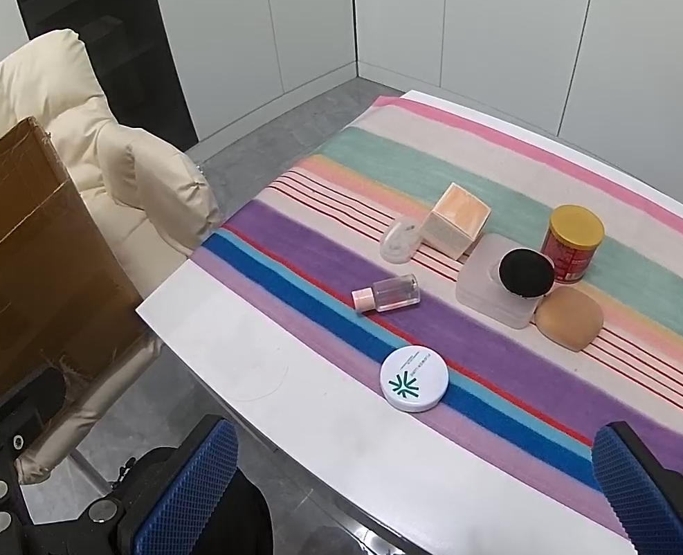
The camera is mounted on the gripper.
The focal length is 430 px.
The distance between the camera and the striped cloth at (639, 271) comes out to 39 centimetres.
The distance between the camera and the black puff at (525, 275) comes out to 36 centimetres.
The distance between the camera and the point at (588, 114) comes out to 102 centimetres.
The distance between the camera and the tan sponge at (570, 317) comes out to 35 centimetres.
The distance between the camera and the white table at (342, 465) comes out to 31 centimetres.
